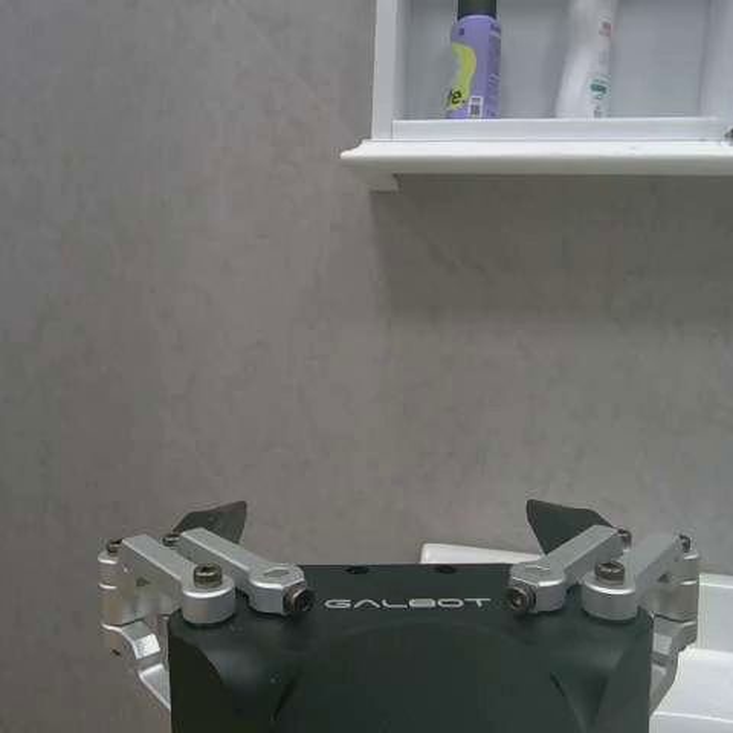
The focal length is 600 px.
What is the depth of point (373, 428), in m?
0.632
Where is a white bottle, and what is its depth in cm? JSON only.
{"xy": [584, 95], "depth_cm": 50.4}
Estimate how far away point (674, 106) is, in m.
0.534
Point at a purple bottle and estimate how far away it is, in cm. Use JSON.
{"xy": [471, 100], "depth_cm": 50.6}
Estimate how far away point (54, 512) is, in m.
0.726
